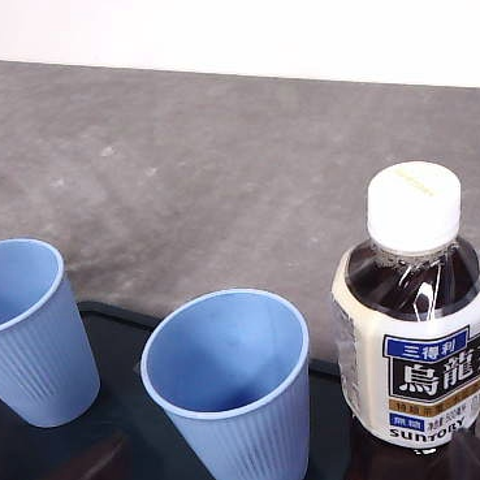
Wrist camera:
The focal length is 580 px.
Would a gripper nudging the dark tea bottle located at (413,286) straight to the image's vertical midline push it right or left? left
Working right-to-left across the frame, which of the blue cup located at (224,360) and the dark tea bottle located at (413,286) gets handled last, the blue cup located at (224,360) or the dark tea bottle located at (413,286)? the blue cup
